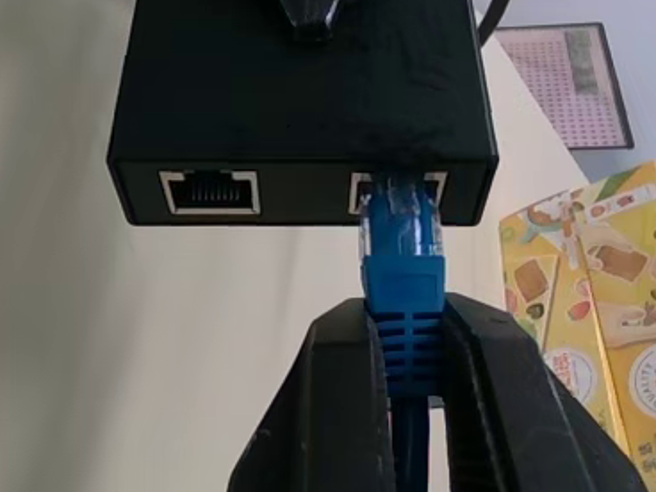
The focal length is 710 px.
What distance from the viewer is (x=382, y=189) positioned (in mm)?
111

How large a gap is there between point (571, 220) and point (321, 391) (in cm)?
47.2

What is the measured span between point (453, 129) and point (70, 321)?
0.14 meters

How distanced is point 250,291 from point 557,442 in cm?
21.4

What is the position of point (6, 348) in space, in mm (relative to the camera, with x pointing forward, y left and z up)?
(186, 85, -27)

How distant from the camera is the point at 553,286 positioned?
0.48 meters

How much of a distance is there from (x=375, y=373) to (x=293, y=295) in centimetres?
22.1

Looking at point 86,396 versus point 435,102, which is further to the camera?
point 86,396

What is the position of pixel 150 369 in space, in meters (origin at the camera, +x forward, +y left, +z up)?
(0.221, 0.055, -0.039)

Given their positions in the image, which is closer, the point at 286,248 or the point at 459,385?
the point at 459,385

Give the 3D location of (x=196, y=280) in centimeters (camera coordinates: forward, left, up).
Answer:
(25.1, 4.6, -1.2)

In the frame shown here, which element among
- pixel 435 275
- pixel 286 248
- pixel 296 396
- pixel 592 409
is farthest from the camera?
pixel 592 409

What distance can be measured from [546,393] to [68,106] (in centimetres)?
20.3

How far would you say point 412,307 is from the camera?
0.10 m

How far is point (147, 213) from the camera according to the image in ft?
0.41

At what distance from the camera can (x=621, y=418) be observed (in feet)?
1.36

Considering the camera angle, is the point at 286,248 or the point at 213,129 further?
the point at 286,248

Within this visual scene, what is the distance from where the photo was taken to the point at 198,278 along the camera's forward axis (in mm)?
252

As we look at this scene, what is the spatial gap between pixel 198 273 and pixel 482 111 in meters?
0.16

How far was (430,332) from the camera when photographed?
0.10 metres

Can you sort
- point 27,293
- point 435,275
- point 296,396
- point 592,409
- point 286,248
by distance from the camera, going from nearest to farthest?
point 296,396, point 435,275, point 27,293, point 286,248, point 592,409

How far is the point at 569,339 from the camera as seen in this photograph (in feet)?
1.49

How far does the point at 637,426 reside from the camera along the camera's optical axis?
407 millimetres
